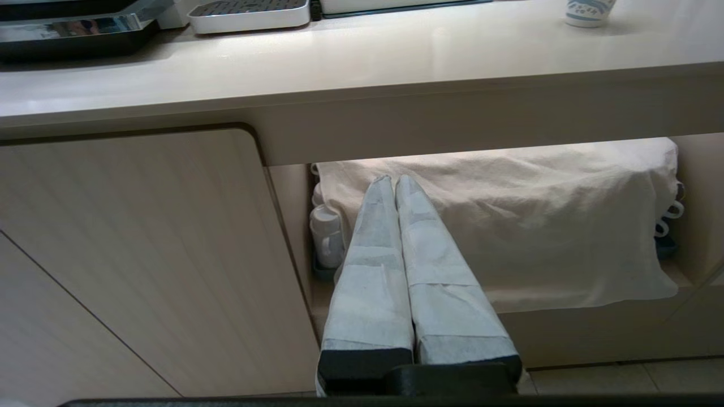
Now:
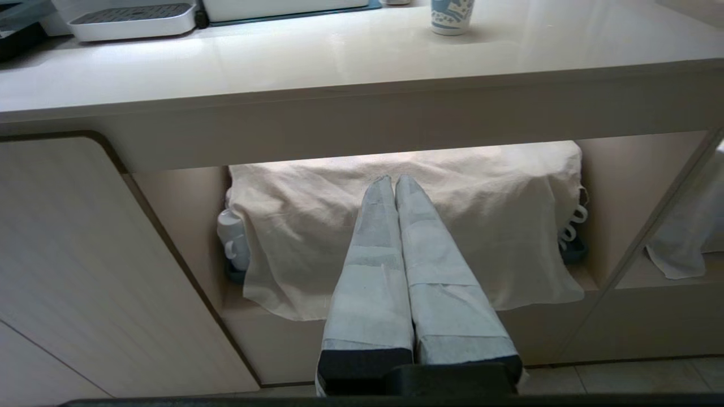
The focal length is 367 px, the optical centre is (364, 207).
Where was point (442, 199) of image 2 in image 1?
[538, 195]
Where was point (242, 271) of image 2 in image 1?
[332, 269]
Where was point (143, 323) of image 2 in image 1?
[235, 321]
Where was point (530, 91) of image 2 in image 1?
[698, 83]
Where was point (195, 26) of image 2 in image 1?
[311, 18]
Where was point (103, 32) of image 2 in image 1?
[223, 24]
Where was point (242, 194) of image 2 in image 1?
[333, 190]
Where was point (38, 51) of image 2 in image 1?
[158, 44]
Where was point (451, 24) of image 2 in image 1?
[594, 15]
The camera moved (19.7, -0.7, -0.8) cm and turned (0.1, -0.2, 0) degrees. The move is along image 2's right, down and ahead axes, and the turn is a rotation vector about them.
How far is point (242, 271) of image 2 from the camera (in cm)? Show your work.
Match in image 1: (332, 269)
Lens distortion: small
Without the rotation = (332, 269) rotated by (-0.1, 0.2, 0) degrees = (333, 270)
Shift in x = 333 − 242 = 91 px
Pixels from centre = 333 − 364 = -31 px
Depth = (focal length × move right − pixels from centre × move ahead) ÷ shift = (367 × 19.7 − (-31) × (-0.8)) ÷ 91 = (7229.9 − 24.8) ÷ 91 = 7205.1 ÷ 91 = 79.2 cm
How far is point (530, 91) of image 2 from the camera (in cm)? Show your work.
Match in image 1: (698, 83)
Lens distortion: small
Without the rotation = (698, 83) rotated by (-0.1, 0.2, 0) degrees = (700, 83)
Shift in x = 700 − 530 = 170 px
Pixels from centre = 700 − 364 = 336 px
Depth = (focal length × move right − pixels from centre × move ahead) ÷ shift = (367 × 19.7 − 336 × (-0.8)) ÷ 170 = (7229.9 − (-268.8)) ÷ 170 = 7498.7 ÷ 170 = 44.1 cm
